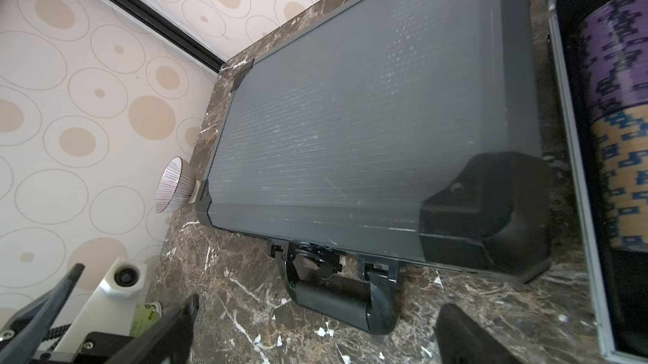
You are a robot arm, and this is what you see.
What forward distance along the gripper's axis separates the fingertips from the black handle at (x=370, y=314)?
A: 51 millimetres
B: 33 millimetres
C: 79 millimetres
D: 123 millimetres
C: 79 millimetres

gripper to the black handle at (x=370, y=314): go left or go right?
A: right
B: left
A: right

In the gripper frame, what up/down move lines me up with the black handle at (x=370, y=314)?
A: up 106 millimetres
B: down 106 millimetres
B: down 106 millimetres

